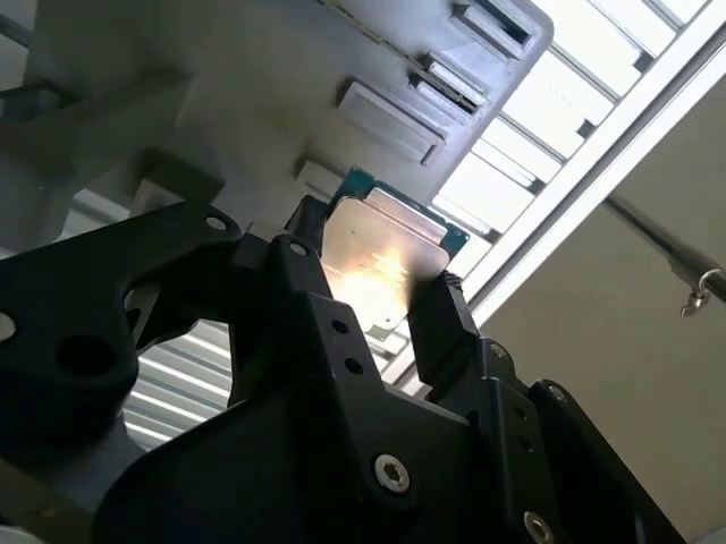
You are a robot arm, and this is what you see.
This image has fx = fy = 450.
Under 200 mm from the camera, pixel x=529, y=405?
yes
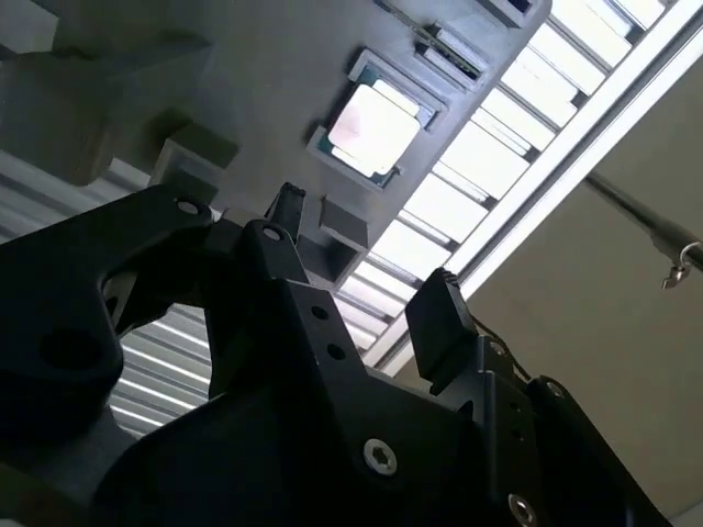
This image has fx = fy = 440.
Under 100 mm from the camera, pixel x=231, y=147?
no
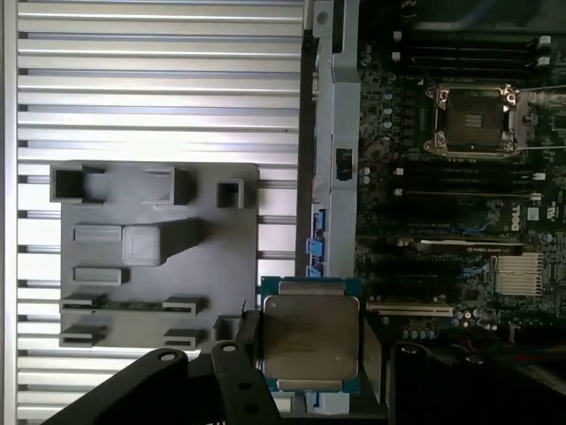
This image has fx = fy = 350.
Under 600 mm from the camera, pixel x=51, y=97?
yes
